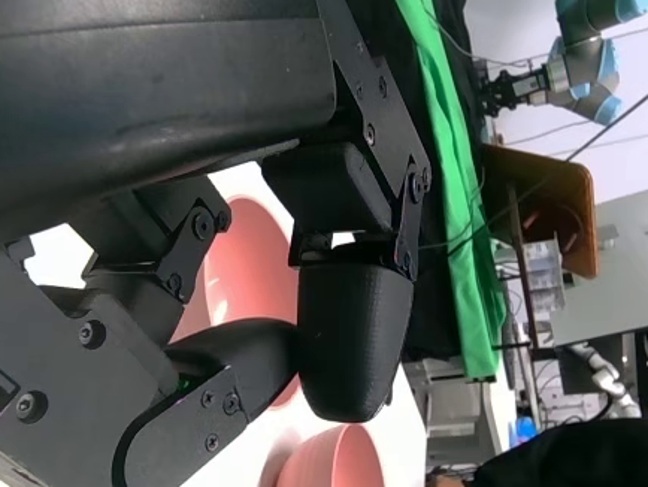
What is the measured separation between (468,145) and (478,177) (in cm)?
15.1

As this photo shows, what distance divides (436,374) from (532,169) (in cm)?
46.6

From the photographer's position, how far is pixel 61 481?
78 millimetres

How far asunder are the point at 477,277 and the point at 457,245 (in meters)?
0.09

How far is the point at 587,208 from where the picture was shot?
3.662 feet

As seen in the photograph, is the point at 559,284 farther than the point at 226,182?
Yes

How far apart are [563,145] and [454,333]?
3.613 feet

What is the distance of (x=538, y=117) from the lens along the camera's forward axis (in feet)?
6.27

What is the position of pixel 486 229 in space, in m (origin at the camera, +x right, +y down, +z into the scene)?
(0.337, -0.029, 1.222)

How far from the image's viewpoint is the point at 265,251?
39.0 centimetres

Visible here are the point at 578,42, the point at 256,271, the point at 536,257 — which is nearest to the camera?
the point at 256,271

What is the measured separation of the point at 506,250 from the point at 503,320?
0.506 ft

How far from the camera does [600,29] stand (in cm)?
128.1

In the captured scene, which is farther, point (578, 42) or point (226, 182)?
point (578, 42)

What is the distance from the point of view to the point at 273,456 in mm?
421

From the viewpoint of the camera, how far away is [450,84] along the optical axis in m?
1.10

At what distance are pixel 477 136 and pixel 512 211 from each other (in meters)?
0.24

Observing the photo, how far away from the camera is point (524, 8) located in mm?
1752

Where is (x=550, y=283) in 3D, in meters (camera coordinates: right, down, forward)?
(0.436, 0.076, 1.120)

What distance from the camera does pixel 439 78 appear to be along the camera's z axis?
106.3cm

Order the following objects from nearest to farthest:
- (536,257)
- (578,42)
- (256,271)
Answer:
(256,271)
(536,257)
(578,42)

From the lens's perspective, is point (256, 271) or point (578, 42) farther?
point (578, 42)

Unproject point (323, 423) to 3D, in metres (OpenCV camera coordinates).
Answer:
(-0.001, 0.160, 0.519)
